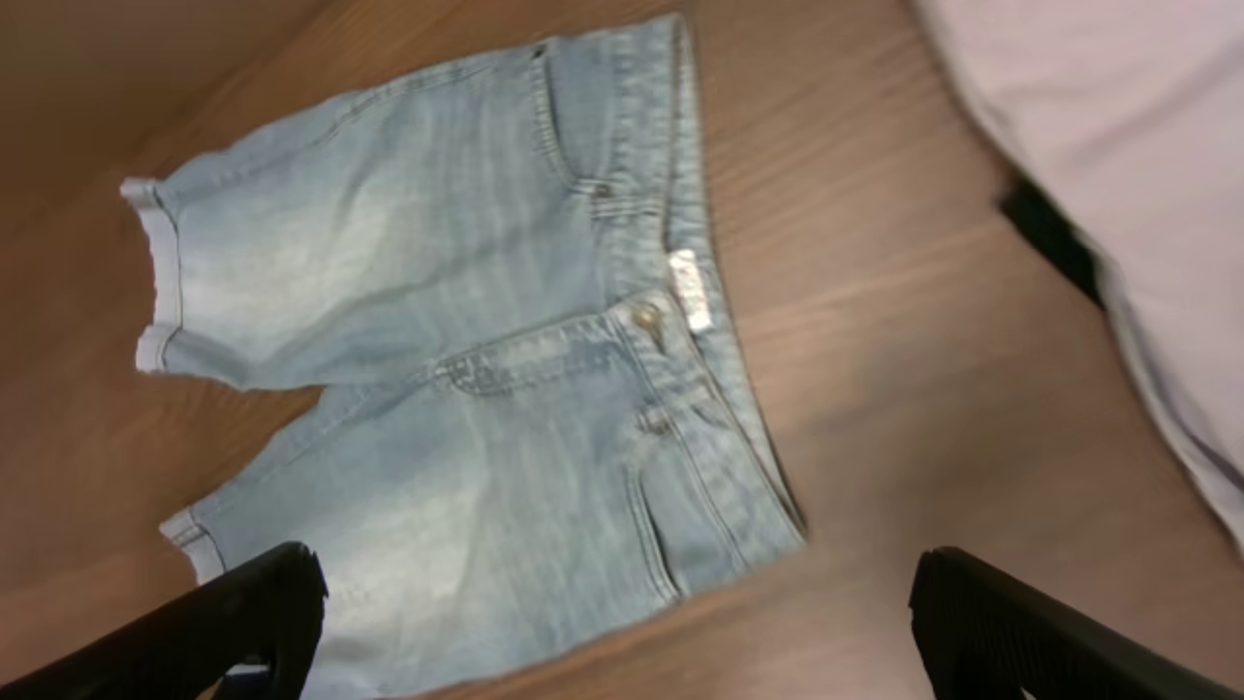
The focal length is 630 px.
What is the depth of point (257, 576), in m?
0.079
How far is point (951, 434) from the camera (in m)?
0.358
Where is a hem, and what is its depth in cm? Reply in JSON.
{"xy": [140, 193], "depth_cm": 60.9}
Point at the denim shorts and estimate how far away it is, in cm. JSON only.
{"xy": [434, 251], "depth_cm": 48.6}
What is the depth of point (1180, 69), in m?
0.282
